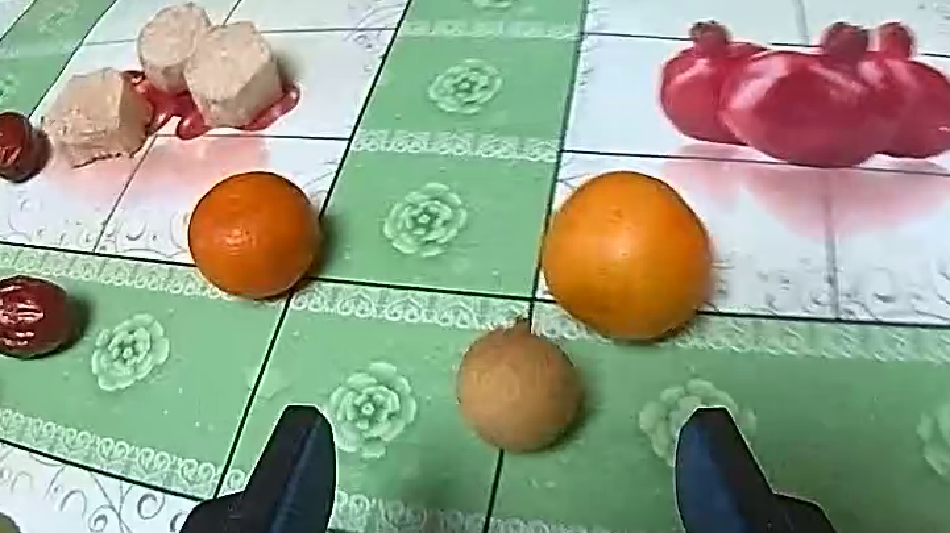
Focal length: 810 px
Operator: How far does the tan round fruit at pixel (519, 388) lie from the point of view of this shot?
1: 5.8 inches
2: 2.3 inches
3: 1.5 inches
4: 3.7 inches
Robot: 1: 5.8 inches
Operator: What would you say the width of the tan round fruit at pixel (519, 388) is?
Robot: 1.0 inches
